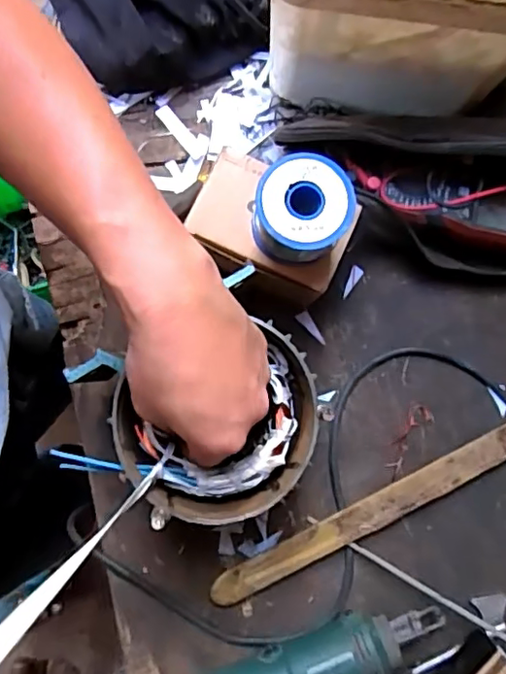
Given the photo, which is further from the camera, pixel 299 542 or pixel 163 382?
pixel 299 542

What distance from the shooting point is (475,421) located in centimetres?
48.5

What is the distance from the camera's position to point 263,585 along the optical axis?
0.473 metres

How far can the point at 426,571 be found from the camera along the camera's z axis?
1.585 feet

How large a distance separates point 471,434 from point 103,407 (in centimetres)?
30.3

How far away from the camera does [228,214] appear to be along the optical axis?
0.401 meters

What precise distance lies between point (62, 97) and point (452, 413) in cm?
38.7

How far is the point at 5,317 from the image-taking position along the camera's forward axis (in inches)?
15.77

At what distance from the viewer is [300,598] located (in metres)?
0.483

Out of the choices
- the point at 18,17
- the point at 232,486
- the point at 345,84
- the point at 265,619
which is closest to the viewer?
the point at 18,17

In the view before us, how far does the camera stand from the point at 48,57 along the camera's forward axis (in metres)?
0.259

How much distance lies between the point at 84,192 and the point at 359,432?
0.319 metres

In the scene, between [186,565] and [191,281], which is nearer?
[191,281]

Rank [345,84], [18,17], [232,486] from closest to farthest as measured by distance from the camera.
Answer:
1. [18,17]
2. [232,486]
3. [345,84]

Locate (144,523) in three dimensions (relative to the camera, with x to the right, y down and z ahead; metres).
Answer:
(-0.088, 0.144, 0.477)

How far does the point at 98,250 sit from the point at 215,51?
0.303 metres

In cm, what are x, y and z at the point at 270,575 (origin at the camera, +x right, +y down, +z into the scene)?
(1.2, 17.9, 47.1)

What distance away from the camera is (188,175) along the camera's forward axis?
0.486 meters

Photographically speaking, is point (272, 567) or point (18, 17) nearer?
point (18, 17)

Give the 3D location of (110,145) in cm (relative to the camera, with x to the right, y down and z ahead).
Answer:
(-7.2, -9.8, 27.2)

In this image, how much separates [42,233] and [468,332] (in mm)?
369

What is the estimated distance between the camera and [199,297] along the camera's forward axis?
0.282 meters

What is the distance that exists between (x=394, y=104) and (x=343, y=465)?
304mm
